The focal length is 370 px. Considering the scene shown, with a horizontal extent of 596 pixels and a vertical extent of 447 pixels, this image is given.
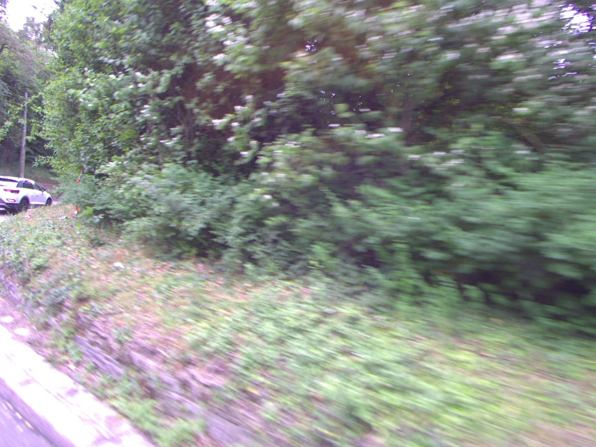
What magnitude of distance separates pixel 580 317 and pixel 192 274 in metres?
3.45

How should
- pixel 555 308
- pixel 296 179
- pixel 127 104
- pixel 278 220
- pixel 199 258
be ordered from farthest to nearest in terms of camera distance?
pixel 127 104 → pixel 199 258 → pixel 278 220 → pixel 296 179 → pixel 555 308

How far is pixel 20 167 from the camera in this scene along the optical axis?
35.3m

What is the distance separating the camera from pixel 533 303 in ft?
8.72

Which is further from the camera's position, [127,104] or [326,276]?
[127,104]

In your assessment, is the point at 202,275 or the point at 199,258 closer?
the point at 202,275

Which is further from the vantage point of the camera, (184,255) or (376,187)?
(184,255)

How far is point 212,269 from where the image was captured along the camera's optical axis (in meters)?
4.11

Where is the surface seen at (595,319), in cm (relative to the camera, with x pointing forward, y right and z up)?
(237, 202, -62)

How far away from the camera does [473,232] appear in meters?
2.78

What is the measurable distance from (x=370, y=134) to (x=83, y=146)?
5971 mm

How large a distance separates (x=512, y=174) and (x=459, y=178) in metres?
0.42

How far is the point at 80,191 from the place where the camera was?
615cm

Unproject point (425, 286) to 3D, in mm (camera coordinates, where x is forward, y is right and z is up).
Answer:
(2852, 1015, -479)

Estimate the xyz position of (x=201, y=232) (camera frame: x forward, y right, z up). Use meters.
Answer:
(3.81, -0.97, -0.09)

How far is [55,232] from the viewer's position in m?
6.65

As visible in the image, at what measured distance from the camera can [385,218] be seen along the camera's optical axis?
2.97m

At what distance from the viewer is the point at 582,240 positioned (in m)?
2.14

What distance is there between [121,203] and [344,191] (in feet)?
10.9

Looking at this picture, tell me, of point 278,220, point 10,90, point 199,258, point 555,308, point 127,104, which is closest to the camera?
point 555,308

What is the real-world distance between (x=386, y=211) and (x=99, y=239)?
170 inches

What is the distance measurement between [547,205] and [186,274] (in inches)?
132

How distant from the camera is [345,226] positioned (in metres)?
3.39
